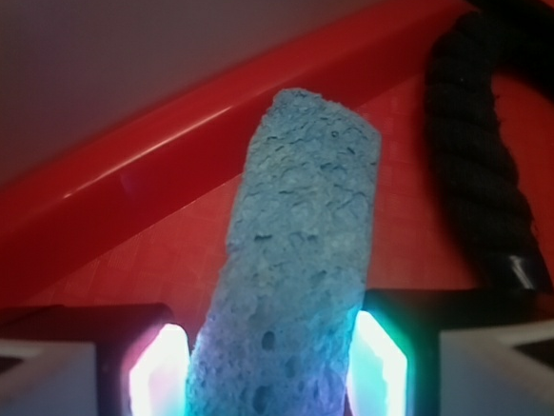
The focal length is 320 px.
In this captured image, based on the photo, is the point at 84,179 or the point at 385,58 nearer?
the point at 84,179

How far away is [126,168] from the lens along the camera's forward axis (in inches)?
2.78

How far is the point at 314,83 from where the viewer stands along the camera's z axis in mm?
84

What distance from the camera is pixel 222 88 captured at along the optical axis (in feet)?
0.256

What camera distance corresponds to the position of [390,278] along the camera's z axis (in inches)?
3.01

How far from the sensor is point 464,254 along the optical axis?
0.079 m

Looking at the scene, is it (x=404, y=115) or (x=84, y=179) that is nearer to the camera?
(x=84, y=179)

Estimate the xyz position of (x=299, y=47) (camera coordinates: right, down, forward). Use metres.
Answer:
(0.006, -0.044, 0.084)

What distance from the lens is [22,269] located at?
69mm

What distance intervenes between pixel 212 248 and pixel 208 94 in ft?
0.127

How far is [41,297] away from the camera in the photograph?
7.2 cm

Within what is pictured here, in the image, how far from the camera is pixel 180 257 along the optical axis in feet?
0.251

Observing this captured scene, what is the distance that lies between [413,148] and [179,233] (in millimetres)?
68

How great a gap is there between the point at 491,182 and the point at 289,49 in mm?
60

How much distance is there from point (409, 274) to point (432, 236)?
1.2cm

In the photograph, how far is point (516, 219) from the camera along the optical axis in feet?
0.234

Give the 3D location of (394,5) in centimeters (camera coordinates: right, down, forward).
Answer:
(3.5, -6.0, 9.1)

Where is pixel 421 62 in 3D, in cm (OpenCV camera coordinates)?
(4.5, -4.5, 9.7)
